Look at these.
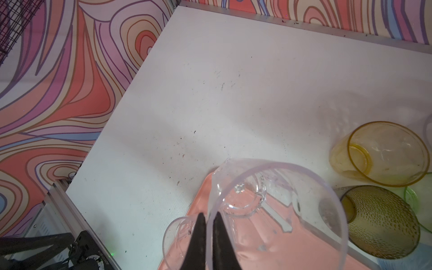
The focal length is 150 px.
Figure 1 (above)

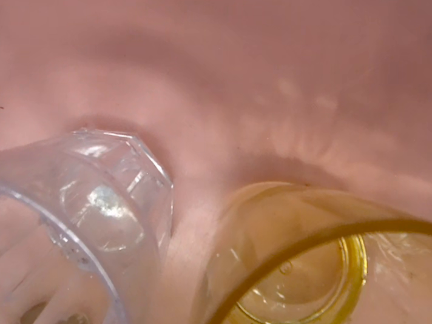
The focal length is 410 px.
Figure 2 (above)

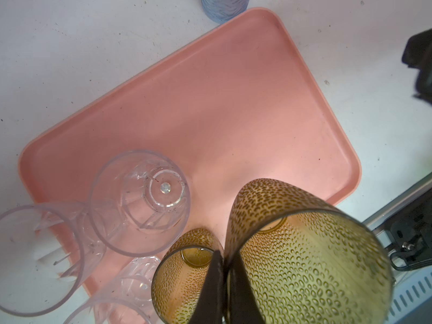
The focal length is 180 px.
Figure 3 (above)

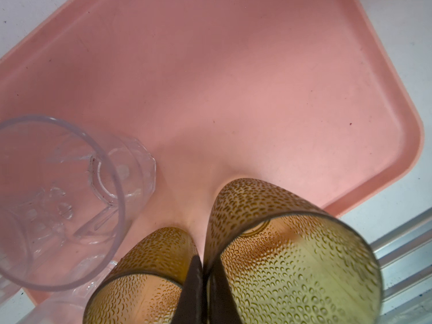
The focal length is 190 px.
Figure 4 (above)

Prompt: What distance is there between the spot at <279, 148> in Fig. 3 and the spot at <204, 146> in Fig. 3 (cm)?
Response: 10.2cm.

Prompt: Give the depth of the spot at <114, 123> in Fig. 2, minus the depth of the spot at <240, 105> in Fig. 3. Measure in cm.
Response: -6.5cm.

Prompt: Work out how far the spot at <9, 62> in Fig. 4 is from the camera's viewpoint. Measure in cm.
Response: 16.0cm.

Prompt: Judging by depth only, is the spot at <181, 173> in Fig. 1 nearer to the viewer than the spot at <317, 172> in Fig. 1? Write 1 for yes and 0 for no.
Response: 0

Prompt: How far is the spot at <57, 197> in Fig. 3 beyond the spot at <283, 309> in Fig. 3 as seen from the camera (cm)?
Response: 13.5cm.

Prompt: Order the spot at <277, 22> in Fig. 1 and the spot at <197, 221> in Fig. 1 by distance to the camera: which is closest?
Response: The spot at <197, 221> in Fig. 1.

